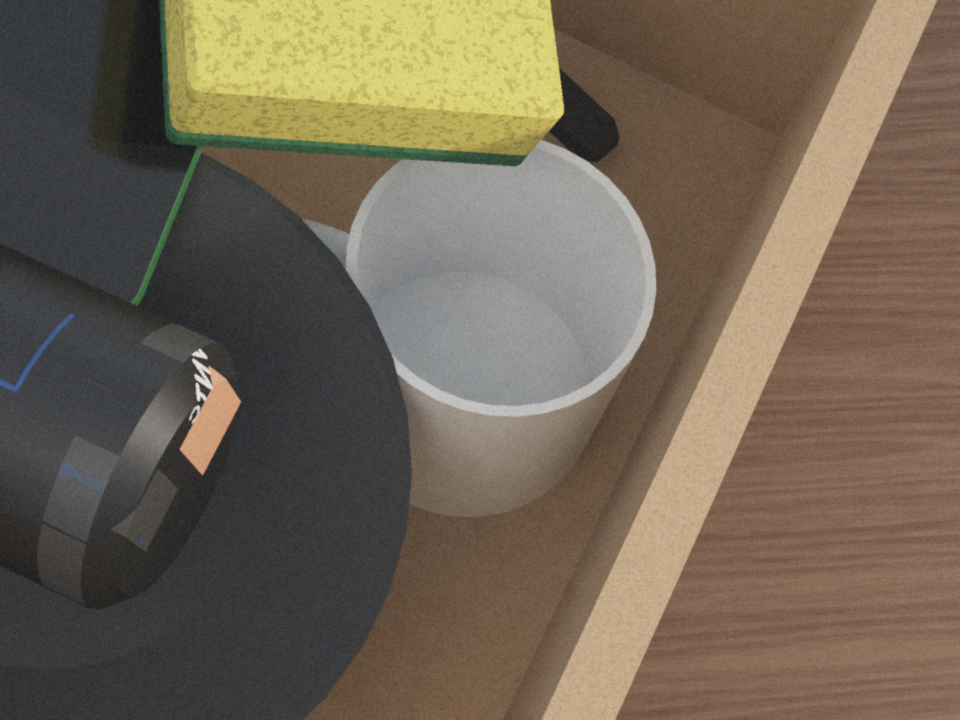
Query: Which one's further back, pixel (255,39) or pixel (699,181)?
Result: Pixel (699,181).
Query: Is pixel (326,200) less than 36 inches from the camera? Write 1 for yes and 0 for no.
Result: 1
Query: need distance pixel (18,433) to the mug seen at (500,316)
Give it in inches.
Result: About 9.4 inches.
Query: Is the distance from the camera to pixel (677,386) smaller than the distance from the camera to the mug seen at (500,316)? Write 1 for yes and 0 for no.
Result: 1
